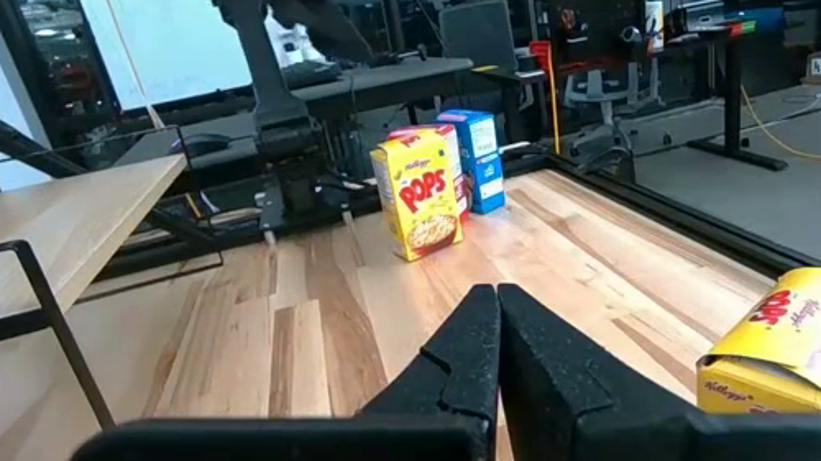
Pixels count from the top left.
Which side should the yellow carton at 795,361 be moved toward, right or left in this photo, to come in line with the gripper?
left
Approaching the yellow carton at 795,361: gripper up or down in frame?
down
